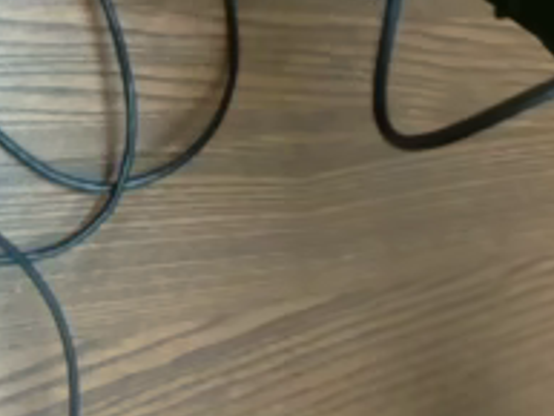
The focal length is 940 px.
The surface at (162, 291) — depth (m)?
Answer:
0.499 meters
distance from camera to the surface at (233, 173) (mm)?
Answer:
523 millimeters
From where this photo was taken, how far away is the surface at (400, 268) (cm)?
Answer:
58.3 centimeters
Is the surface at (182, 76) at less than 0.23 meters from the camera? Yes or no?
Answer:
No
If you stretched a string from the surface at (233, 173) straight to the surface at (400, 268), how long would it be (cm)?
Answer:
13.0 centimeters
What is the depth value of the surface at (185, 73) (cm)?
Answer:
50.8 centimeters
